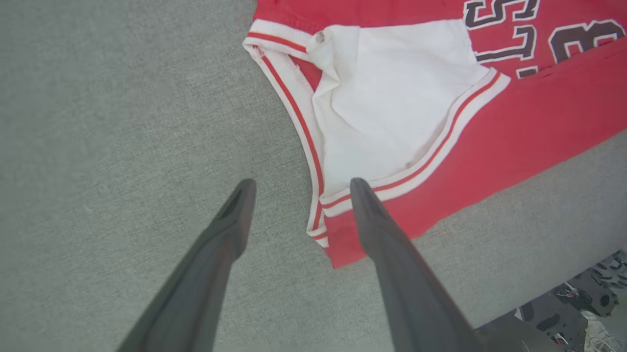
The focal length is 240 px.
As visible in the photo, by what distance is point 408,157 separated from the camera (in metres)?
0.173

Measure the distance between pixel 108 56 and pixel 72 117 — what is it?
5.2cm

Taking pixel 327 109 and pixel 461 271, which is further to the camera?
pixel 461 271

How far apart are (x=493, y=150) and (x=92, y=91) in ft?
1.013

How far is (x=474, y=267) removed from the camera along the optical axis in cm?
20.3

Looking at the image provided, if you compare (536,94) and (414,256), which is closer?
(414,256)

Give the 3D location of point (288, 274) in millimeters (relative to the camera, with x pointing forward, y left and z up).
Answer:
(183, 20, -81)

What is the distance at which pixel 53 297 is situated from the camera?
17.2 centimetres

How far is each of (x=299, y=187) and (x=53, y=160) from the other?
18.7 centimetres

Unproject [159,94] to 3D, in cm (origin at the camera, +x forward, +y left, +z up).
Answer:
(17.2, 11.3, 5.4)

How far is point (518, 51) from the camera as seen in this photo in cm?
18.7

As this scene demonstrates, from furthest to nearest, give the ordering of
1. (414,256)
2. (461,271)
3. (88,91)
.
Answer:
1. (461,271)
2. (88,91)
3. (414,256)

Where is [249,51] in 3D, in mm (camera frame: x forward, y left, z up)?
(172, 47, 85)

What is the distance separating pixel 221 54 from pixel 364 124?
0.117 meters

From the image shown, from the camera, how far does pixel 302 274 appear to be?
184 millimetres

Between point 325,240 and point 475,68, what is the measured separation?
17.7cm

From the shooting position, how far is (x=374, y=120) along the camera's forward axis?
0.172 metres

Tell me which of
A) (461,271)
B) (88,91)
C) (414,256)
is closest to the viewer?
(414,256)

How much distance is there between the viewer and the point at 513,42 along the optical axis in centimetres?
18.6

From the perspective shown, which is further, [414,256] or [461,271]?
[461,271]

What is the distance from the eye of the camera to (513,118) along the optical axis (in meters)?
0.185

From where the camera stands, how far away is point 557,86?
0.187 meters

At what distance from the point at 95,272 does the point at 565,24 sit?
43.2 cm
